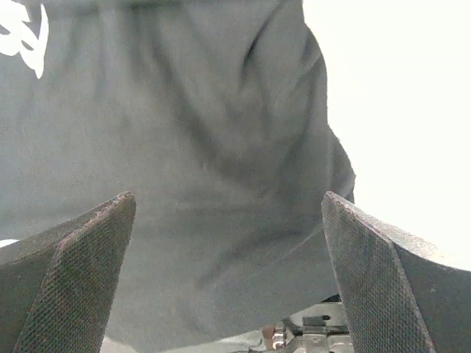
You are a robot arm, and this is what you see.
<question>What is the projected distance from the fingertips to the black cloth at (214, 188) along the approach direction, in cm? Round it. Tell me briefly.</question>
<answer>About 3 cm.</answer>
